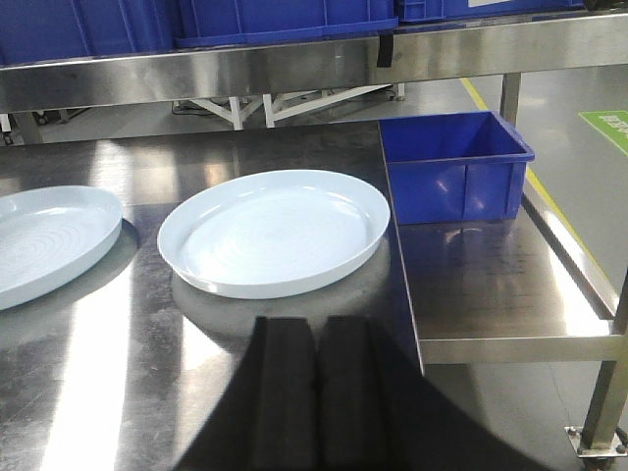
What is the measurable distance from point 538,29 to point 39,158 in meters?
0.620

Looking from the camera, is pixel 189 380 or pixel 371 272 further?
pixel 371 272

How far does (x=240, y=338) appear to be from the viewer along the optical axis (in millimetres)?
296

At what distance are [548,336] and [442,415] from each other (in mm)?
840

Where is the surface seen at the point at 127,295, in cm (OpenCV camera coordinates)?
(-13.2, 5.5, 34.7)

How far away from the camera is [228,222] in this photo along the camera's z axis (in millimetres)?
425

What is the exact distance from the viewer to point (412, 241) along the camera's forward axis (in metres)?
1.127

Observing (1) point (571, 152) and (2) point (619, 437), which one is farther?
(1) point (571, 152)

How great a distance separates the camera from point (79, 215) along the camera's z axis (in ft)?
1.531

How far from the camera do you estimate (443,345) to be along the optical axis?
827mm

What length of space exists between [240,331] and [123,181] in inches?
12.12

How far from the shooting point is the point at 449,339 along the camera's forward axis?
834 millimetres

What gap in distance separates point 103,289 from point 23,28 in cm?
51.7

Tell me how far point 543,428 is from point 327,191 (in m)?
0.917

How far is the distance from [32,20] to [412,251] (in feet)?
2.672

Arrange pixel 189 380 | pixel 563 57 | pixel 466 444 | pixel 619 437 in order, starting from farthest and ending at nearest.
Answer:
pixel 619 437
pixel 563 57
pixel 189 380
pixel 466 444

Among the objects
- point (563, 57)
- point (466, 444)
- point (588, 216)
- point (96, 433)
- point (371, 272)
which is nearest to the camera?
point (466, 444)

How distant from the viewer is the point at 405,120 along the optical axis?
1.350 metres

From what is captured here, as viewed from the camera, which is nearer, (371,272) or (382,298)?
(382,298)

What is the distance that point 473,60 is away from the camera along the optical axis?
576 mm

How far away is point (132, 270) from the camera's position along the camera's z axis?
0.376 meters

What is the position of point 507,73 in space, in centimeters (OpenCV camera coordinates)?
(22.9, -17.3, 58.0)

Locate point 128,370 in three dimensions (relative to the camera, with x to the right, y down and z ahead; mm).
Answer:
(-106, 87, 281)
